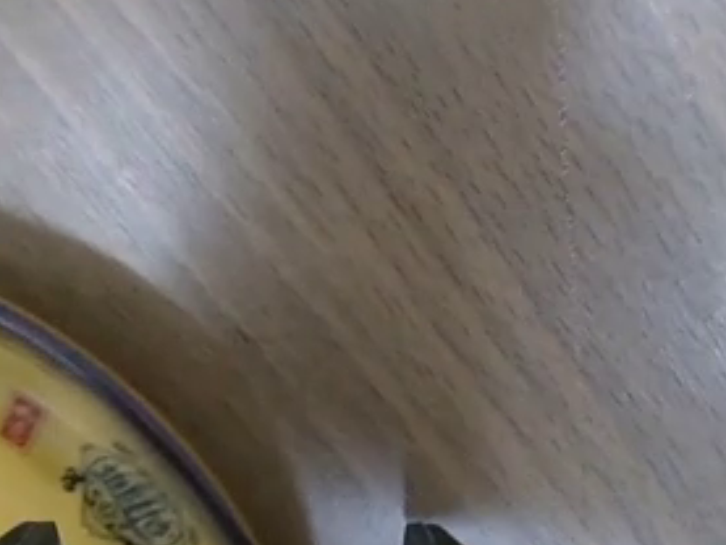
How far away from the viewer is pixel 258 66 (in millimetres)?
140

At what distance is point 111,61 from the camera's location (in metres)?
0.142

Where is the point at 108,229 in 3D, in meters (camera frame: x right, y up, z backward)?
(-0.037, 0.006, -0.148)

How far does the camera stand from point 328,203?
144 millimetres

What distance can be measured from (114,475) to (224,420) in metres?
0.018

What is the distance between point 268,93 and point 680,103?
0.053 metres

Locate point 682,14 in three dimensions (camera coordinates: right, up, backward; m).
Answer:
(0.039, 0.031, -0.135)

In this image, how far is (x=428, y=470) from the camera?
15.3 cm

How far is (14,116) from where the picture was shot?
144mm

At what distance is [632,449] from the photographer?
15.0 centimetres

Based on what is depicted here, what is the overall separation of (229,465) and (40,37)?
67mm

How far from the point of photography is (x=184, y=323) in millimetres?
150

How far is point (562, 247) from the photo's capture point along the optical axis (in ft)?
0.470

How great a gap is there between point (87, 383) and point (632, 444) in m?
0.078

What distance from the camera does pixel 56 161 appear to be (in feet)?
0.478

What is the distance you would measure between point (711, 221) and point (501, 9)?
0.039 m

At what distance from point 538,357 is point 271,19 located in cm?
5.9

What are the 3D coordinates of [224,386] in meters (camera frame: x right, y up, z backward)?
(-0.021, -0.017, -0.152)
